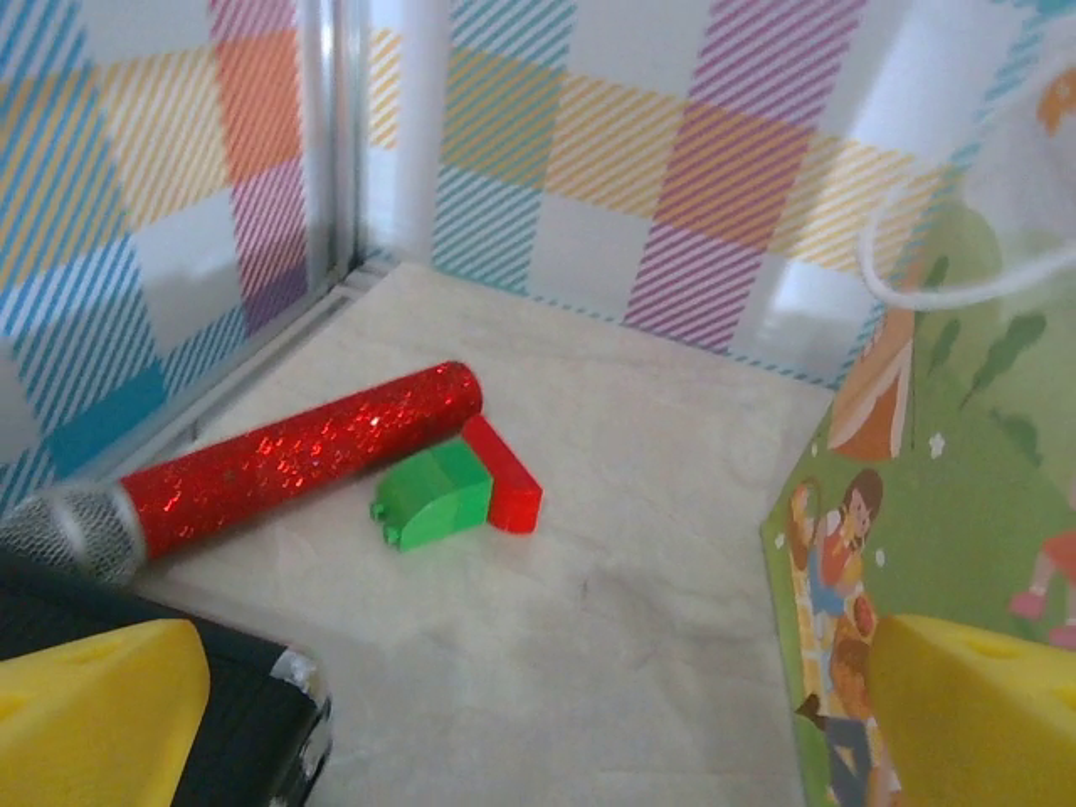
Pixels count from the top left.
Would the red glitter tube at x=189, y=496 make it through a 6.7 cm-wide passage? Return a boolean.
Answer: True
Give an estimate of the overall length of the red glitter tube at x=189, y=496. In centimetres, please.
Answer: 17.7
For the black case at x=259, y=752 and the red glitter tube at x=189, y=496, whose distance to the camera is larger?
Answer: red glitter tube
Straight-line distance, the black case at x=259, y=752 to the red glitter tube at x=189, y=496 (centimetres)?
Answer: 13.4
